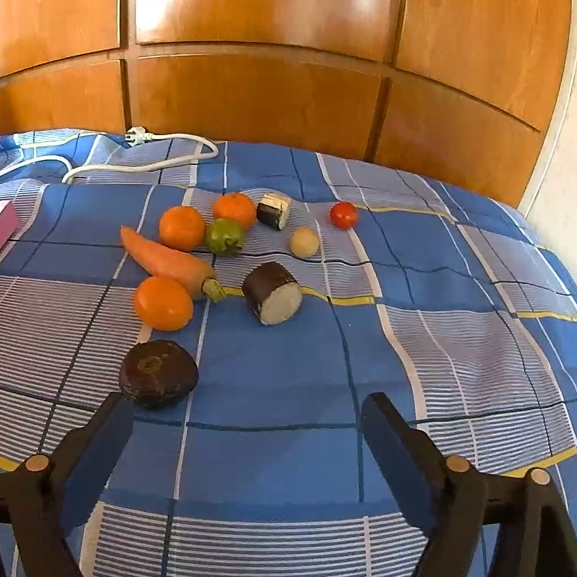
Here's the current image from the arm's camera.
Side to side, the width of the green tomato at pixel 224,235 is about 30mm.
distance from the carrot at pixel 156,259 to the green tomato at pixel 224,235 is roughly 59mm
